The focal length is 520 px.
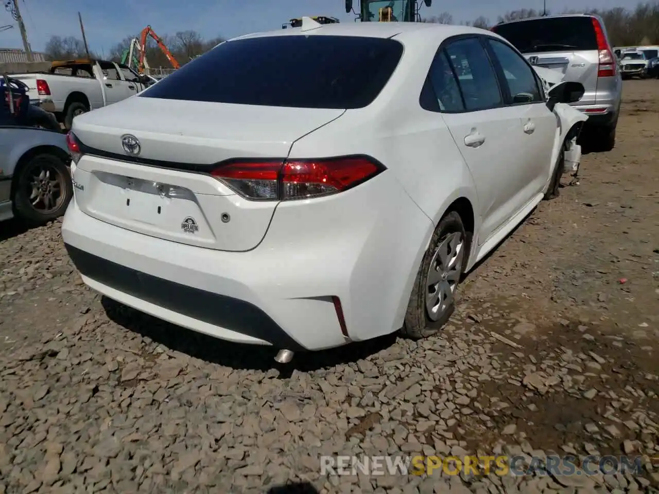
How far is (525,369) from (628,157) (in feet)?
20.1

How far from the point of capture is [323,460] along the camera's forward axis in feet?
6.85

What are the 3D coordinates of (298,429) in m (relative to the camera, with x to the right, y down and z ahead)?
(-0.13, 0.79, 2.25)

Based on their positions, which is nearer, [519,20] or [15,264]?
[15,264]

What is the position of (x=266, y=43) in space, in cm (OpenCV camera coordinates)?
(-36, -116, 295)

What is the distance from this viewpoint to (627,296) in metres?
3.32

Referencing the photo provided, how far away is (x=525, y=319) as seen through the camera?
10.1 ft

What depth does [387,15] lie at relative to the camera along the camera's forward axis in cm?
1384

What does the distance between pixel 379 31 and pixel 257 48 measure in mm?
684

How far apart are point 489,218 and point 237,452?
2.09 metres

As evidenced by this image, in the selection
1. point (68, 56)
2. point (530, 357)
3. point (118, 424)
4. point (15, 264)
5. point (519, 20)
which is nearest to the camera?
point (118, 424)

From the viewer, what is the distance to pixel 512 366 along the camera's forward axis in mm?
2641

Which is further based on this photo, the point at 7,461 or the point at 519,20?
the point at 519,20

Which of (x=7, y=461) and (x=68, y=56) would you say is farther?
(x=68, y=56)

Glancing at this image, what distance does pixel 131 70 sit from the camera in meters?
14.8

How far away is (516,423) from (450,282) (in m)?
0.93

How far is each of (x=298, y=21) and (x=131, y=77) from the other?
13194 mm

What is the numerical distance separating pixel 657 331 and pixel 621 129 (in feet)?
28.7

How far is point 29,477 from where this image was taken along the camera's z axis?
79.7 inches

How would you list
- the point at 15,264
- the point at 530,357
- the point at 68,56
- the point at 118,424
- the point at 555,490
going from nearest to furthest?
1. the point at 555,490
2. the point at 118,424
3. the point at 530,357
4. the point at 15,264
5. the point at 68,56

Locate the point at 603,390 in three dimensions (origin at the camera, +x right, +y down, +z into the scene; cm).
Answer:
(129, 68, 244)

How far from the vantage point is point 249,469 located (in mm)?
2047

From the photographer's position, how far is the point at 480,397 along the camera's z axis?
7.95ft
